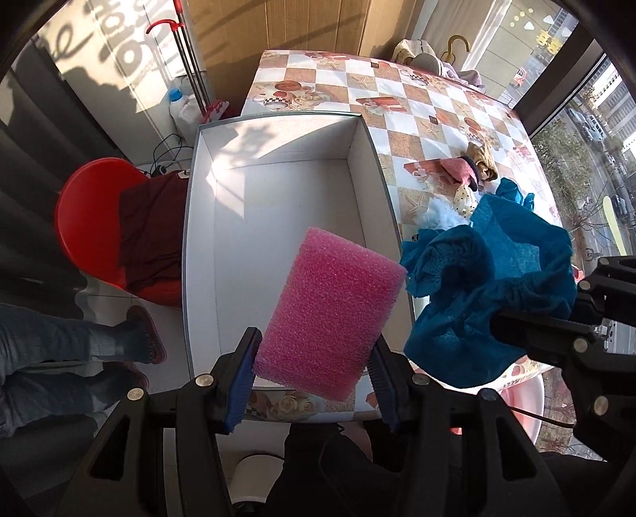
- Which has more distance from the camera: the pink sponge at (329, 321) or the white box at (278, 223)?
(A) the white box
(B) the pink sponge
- A
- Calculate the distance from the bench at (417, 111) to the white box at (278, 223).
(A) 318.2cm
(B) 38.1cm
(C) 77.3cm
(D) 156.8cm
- B
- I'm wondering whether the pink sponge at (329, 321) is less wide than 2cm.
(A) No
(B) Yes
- A
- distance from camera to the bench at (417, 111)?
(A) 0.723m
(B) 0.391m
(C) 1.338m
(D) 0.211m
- B
